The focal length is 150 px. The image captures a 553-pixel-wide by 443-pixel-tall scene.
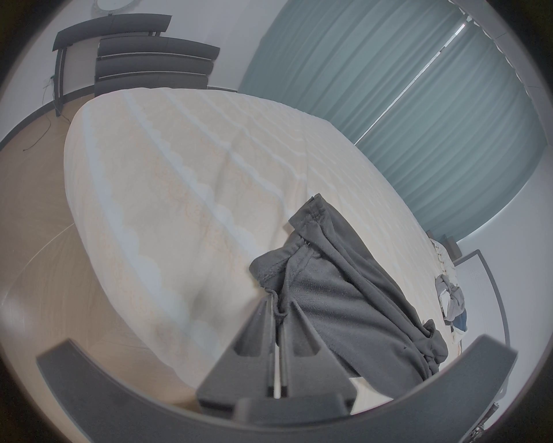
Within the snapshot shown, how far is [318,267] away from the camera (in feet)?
0.514

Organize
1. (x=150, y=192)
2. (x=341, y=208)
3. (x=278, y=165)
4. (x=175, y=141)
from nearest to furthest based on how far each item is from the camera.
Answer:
1. (x=150, y=192)
2. (x=175, y=141)
3. (x=278, y=165)
4. (x=341, y=208)

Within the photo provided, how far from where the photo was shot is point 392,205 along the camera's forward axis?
57.4 cm

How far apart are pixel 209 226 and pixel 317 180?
0.222 metres

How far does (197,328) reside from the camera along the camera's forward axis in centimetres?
7.8

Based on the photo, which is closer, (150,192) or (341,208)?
(150,192)

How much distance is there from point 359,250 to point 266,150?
0.222 m

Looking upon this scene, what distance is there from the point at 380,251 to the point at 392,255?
0.060 meters

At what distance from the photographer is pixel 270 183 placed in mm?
196

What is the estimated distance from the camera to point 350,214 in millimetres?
276

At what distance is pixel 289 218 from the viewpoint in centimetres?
17.8

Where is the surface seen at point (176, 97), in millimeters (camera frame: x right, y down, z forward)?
(-194, -240, 202)

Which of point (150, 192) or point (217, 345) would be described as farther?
point (150, 192)

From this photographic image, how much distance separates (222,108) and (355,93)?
1534 mm

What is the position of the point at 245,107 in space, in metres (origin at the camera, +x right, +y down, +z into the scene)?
(-0.080, -0.295, 0.326)

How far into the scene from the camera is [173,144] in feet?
0.480

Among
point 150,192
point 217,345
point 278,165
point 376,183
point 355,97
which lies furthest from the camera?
point 355,97

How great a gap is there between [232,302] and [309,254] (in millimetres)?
93

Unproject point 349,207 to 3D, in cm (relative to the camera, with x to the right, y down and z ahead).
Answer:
(14.9, -2.8, 28.8)

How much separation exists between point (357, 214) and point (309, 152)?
0.618 feet

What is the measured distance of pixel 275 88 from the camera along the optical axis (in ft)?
4.627

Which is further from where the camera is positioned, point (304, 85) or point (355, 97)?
point (304, 85)

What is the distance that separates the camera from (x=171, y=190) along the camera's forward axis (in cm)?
11.8
